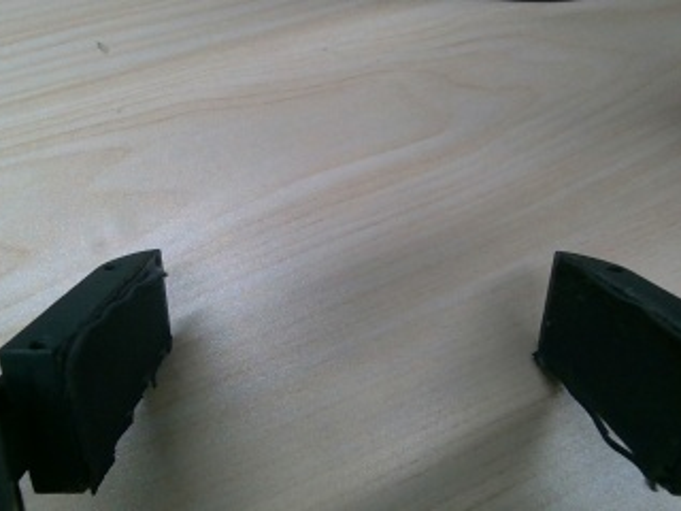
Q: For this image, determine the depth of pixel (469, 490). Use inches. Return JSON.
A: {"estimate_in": 3.5}
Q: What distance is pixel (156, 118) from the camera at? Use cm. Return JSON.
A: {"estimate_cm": 13.1}
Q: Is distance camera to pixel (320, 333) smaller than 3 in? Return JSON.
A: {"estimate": false}
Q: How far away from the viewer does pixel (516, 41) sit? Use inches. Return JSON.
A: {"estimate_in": 6.0}
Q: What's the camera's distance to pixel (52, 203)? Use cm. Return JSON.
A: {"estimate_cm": 11.6}
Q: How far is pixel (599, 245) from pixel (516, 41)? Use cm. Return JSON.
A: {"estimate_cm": 7.6}
